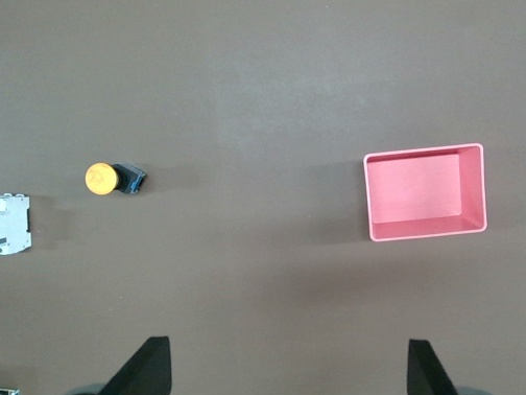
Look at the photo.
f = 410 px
Query: The yellow button at pixel (x=100, y=177), relative to the gripper: left side or right side?
A: left B: right
Result: A: left
Query: Left/right offset of the pink bin at pixel (x=425, y=192) with respect to the end effector?
A: 16.1 centimeters to the right B: 16.1 centimeters to the left
Result: A: 16.1 centimeters to the right
Query: Please tell me how far I should go up or down in the gripper frame to center on the pink bin at pixel (x=425, y=192).
A: 2.7 centimeters down B: 2.7 centimeters up
Result: B: 2.7 centimeters up
